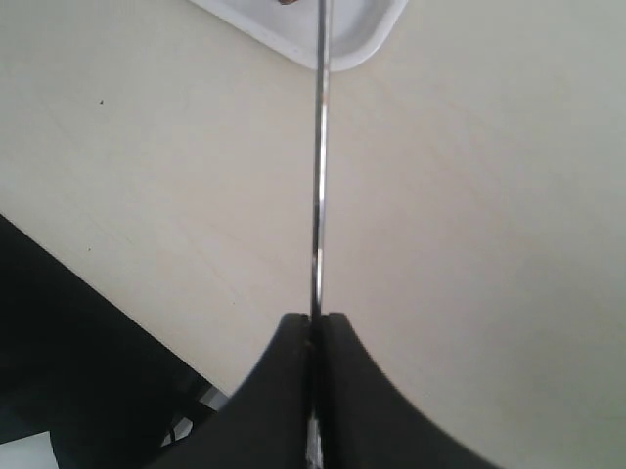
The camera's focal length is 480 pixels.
> Range to the surface at [619, 45]? No need to be exact. Spell it out.
Two hundred thirty-nine millimetres
> So is the surface at [341, 153] further from the camera than 500 millimetres, would you say?
No
> Guess how far the surface at [459, 131] is from the lens. No need to be exact. Spell it out.
Two hundred fifty millimetres
> Camera distance of the surface at [47, 215]? No need to be exact. Spell it out.
Two hundred seventy-five millimetres
> Estimate how far from the lens the surface at [520, 299] is. No need to be exact. Spell it out.
Two hundred fifty-five millimetres
> Range to the surface at [442, 42]? No need to be exact. Spell it out.
Two hundred forty-seven millimetres
